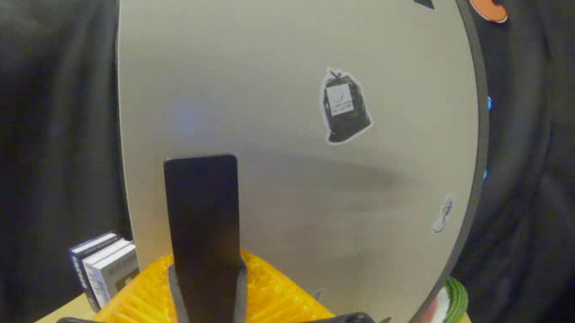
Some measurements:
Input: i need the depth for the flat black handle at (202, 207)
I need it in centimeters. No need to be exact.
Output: roughly 11cm
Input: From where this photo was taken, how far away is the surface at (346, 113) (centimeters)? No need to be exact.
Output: roughly 18cm
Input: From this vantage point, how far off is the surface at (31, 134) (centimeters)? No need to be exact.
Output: roughly 51cm
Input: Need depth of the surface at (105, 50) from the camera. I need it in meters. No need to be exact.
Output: roughly 0.71m
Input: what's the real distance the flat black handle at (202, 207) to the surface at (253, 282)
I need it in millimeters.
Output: roughly 47mm
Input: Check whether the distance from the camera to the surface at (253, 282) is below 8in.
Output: yes
